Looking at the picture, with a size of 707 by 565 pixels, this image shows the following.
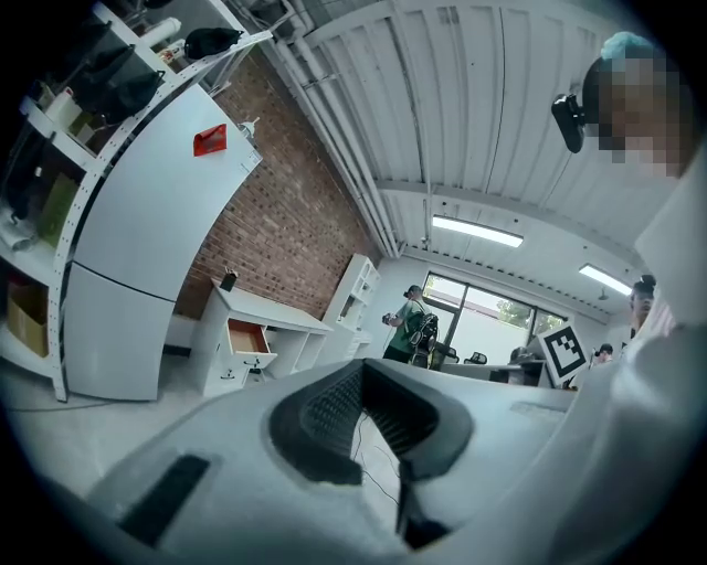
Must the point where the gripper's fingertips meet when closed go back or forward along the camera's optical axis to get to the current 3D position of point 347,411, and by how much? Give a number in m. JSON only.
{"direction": "back", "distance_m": 0.029}

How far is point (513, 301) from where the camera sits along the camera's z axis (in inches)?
113.76

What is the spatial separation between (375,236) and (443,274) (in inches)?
69.15

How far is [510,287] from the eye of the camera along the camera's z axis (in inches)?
108.85

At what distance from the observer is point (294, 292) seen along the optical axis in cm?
199.9

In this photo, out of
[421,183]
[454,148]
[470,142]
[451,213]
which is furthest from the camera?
[451,213]

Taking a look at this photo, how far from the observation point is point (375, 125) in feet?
4.850

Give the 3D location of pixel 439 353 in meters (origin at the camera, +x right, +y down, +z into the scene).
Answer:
(1.510, 1.438, 2.861)

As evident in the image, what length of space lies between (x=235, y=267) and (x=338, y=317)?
5.249 ft

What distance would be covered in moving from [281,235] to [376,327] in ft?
8.650

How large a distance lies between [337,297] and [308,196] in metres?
1.517

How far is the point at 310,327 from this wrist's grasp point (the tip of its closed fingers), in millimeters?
1535

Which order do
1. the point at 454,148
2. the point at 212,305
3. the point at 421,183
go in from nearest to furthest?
the point at 212,305
the point at 454,148
the point at 421,183

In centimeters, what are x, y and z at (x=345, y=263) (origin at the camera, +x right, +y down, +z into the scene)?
(-24.6, -26.0, 274.5)

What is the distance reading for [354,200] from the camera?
2.411 metres

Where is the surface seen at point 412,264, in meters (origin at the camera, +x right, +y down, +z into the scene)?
(1.189, -0.330, 3.674)

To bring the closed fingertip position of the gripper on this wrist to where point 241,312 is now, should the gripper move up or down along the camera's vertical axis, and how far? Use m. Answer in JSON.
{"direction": "down", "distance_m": 0.162}

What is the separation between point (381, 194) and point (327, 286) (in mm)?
1702

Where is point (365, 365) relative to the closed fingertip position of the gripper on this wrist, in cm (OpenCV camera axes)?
(-0.5, 0.3, -1.0)

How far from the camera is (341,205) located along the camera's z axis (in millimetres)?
2241

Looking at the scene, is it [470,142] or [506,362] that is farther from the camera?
[506,362]

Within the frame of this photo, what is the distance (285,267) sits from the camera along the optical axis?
1777 millimetres

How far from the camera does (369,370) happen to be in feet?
0.319

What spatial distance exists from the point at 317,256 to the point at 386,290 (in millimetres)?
1955

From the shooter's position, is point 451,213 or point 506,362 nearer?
point 451,213

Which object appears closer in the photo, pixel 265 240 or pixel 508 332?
pixel 265 240

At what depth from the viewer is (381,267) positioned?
3860 mm
